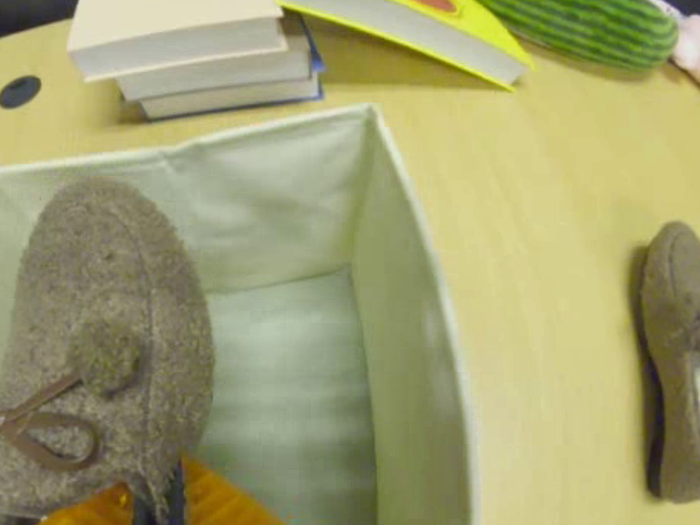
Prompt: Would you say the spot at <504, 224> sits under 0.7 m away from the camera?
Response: yes

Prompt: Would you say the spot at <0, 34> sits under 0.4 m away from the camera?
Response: no

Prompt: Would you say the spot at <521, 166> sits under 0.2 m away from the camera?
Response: no

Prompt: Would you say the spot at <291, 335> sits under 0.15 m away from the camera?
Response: no

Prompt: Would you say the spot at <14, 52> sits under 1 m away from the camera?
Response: yes

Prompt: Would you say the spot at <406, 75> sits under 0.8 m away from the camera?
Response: yes

